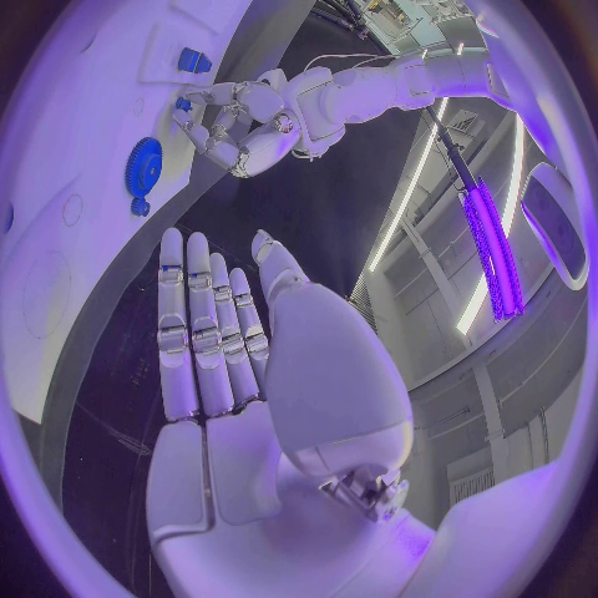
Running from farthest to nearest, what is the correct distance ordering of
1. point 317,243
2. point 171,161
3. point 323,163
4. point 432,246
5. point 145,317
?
point 432,246, point 317,243, point 323,163, point 145,317, point 171,161

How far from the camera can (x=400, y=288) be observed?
2451 mm

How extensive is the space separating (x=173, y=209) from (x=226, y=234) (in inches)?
23.73

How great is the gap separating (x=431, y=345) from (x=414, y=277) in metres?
0.908

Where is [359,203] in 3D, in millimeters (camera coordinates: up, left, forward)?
(470, -415, 932)

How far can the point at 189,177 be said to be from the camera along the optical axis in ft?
0.911

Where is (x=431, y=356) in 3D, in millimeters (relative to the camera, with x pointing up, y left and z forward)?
(-654, -1922, 1793)

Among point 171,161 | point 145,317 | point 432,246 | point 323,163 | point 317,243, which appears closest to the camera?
point 171,161

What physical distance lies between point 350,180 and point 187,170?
882 millimetres

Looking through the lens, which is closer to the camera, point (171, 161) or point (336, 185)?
point (171, 161)

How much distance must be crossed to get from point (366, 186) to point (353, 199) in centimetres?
11.9

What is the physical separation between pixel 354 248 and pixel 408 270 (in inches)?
77.12

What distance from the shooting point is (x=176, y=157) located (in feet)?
0.632

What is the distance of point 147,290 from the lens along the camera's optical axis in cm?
60.0

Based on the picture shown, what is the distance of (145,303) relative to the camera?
57.6 centimetres

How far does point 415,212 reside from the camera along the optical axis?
2.255 metres

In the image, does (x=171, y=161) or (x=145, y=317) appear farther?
(x=145, y=317)

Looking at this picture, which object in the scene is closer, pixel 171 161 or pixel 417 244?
pixel 171 161

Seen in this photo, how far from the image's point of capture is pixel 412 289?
2299 mm

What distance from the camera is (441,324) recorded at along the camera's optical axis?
1.800 metres

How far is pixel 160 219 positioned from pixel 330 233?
914 mm

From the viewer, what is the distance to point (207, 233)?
0.805m

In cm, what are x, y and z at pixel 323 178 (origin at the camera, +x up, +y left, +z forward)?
(52.0, -16.6, 81.7)
